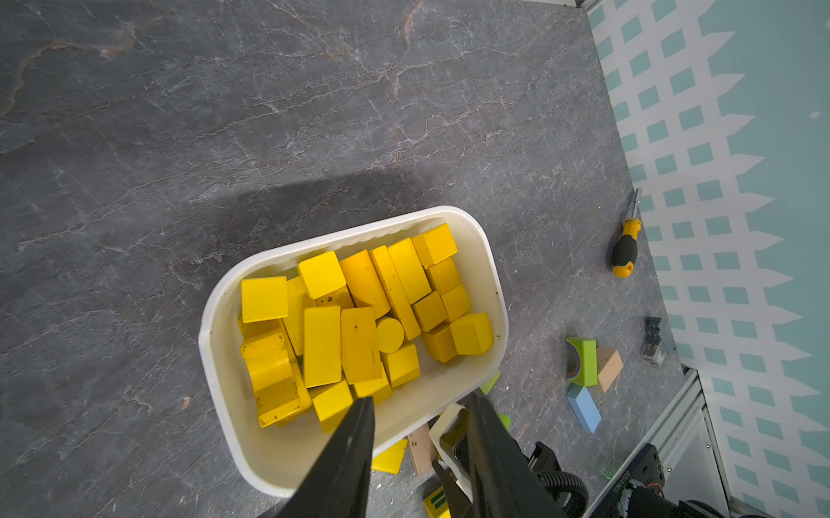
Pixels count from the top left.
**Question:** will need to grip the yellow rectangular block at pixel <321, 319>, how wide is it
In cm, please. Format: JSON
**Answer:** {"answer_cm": 2.9}

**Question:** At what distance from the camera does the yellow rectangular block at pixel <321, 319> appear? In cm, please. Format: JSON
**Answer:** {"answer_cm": 24.7}

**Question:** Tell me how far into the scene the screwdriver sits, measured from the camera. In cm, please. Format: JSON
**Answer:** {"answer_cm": 47.7}

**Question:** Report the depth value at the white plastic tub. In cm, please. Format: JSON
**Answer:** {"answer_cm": 21.6}

